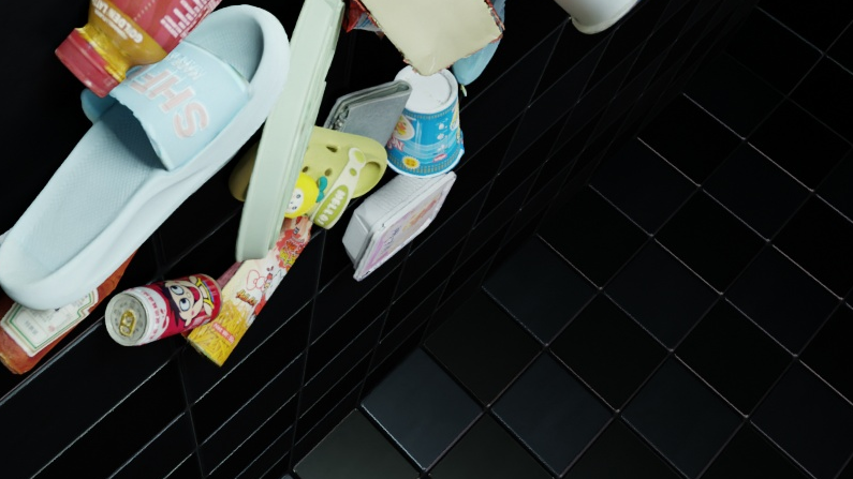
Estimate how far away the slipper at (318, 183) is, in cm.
95.5
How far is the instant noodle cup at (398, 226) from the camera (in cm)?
137.1
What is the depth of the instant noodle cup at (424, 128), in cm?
110.2
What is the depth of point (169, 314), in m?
0.936
